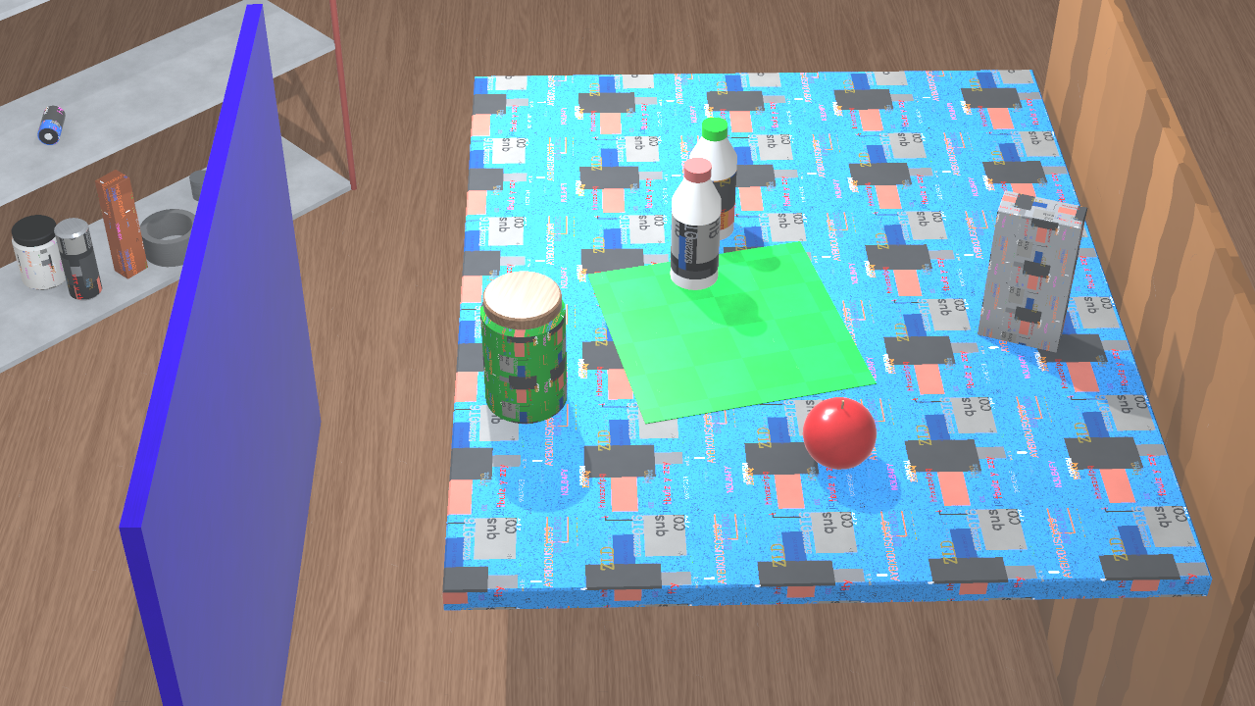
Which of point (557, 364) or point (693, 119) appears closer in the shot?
point (557, 364)

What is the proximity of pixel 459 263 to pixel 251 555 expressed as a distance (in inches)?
39.53

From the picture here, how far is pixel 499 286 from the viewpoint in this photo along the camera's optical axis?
1899 millimetres

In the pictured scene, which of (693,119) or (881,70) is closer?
(693,119)

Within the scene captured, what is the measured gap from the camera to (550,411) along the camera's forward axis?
76.71 inches

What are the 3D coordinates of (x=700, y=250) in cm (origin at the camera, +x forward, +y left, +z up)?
(208.6, -8.1, 11.3)

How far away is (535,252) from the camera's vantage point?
7.139 feet

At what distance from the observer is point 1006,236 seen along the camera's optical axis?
1.972 metres

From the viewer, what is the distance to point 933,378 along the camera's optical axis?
79.18 inches

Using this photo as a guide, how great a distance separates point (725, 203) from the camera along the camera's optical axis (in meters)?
2.162

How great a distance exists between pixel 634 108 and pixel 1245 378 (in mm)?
920

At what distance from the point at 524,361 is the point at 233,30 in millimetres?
1487

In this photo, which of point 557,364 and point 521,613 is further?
point 521,613

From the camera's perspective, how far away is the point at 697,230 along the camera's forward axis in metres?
2.068

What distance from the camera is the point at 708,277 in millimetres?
2117

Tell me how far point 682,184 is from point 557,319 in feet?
0.855

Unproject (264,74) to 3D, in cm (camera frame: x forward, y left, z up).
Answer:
(239.9, 46.2, 35.5)
